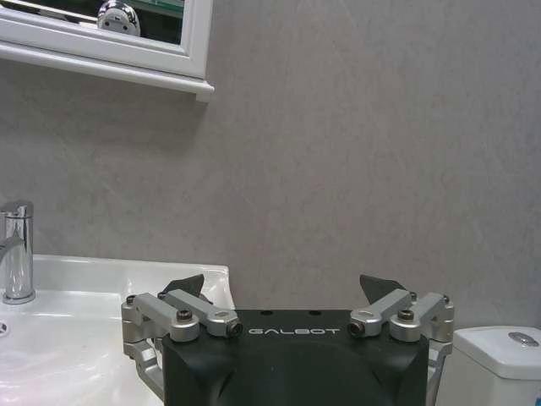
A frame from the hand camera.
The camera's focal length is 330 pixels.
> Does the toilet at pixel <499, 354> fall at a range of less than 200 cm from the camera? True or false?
True.
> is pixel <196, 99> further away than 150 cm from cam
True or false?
False.
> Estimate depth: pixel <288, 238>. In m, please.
0.807 m.
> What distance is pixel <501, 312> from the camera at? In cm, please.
99.1 cm.
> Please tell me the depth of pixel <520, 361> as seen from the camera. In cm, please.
81.5 cm.
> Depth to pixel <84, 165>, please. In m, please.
0.673 m.
